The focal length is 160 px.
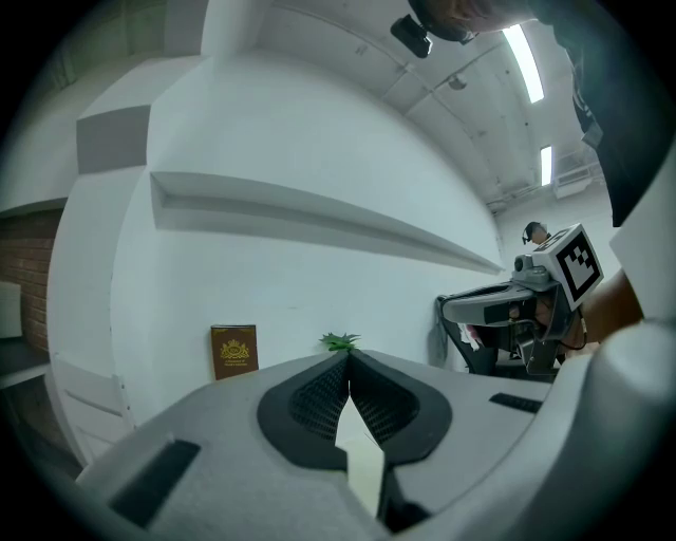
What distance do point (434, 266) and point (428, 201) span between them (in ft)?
1.763

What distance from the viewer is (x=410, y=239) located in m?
1.121

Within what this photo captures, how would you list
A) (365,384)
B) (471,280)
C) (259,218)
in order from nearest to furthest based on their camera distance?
(365,384), (259,218), (471,280)

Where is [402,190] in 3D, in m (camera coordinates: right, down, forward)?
(0.384, -0.511, 0.922)

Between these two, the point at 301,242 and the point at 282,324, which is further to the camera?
the point at 301,242

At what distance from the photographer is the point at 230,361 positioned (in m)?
0.447

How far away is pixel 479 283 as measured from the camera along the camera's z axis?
1.861 metres

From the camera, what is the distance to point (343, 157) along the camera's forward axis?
0.712 m

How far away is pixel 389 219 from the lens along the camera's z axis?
83.1 cm

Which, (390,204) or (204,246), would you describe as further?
(390,204)

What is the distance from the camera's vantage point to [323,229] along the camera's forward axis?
77.2 cm

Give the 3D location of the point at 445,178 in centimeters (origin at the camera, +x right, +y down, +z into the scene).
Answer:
(116.4, -105.6, 148.5)

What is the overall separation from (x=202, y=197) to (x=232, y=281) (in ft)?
1.267

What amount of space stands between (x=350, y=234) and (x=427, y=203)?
703 mm

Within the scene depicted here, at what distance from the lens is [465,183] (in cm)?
203.2

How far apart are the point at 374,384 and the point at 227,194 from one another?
0.757m

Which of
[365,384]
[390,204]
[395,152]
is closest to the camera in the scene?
[365,384]

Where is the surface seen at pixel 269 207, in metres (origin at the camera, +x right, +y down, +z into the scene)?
(-0.325, -0.283, 0.651)

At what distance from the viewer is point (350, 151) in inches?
29.32

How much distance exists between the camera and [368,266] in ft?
2.862

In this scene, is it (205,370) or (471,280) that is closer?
(205,370)

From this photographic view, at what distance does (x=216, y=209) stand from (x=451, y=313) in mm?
804

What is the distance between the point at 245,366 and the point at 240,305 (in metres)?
0.221
